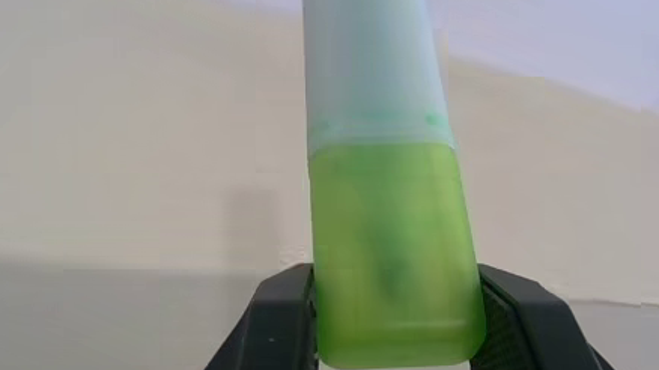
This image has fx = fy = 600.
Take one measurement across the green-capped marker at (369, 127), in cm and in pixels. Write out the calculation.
Physical size ≈ 2.5 cm
Edges: (308, 131), (447, 123)
Size in pixels = √((447 − 308)² + (131 − 123)²) = 139 px
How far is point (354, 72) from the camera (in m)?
0.111
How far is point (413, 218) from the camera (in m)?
0.096
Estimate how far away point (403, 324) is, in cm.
8.7
